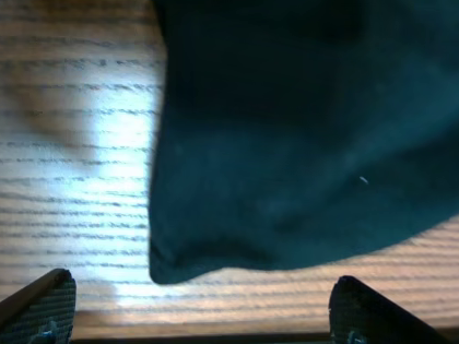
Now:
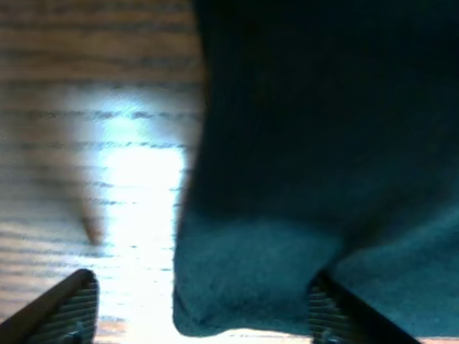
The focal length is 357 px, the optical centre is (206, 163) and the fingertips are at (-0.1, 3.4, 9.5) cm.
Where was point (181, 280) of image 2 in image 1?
[154, 227]
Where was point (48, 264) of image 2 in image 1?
[43, 224]
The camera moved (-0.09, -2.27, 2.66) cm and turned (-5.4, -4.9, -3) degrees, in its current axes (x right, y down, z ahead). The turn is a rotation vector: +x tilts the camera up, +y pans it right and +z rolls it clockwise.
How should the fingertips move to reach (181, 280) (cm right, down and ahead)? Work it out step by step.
Match in image 1: (154, 227)
Lens distortion: small
With the camera's turn undone = (154, 227) rotated by (5.4, 4.9, 3) degrees = (183, 190)
Parallax in y = 190 - 280 = -90 px
Pixels from centre = 190 - 163 = 27 px
Depth = (focal length * move down - pixels from centre * move ahead) / parallax = (357 * (-2.27) - 27 * 2.66) / (-90) = (-810.39 - 71.82) / (-90) = -882.21 / (-90) = 9.8 cm
Right of the camera = (x - centre x) * depth / focal length = (181 - 206) * 9.8 / 357 = -0.7 cm
Down from the camera = (y - centre y) * depth / focal length = (280 - 163) * 9.8 / 357 = 3.2 cm
From the fingertips = (right, down, depth) - fingertips = (-0.7, 3.2, 9.8) - (-0.1, 3.4, 9.5) = (-0.6, -0.2, 0.3) cm
Between the fingers? yes
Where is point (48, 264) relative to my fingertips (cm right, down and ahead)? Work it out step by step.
Match in image 1: (43, 224)
Lens distortion: small
With the camera's turn undone = (43, 224) rotated by (5.4, 4.9, 3) degrees = (78, 181)
Parallax in y = 181 - 264 = -83 px
Pixels from centre = 181 - 163 = 18 px
Depth = (focal length * move down - pixels from centre * move ahead) / parallax = (357 * (-2.27) - 18 * 2.66) / (-83) = (-810.39 - 47.88) / (-83) = -858.27 / (-83) = 10.3 cm
Right of the camera = (x - centre x) * depth / focal length = (48 - 206) * 10.3 / 357 = -4.6 cm
Down from the camera = (y - centre y) * depth / focal length = (264 - 163) * 10.3 / 357 = 2.9 cm
From the fingertips = (right, down, depth) - fingertips = (-4.6, 2.9, 10.3) - (-0.1, 3.4, 9.5) = (-4.5, -0.5, 0.8) cm
Between the fingers? maybe
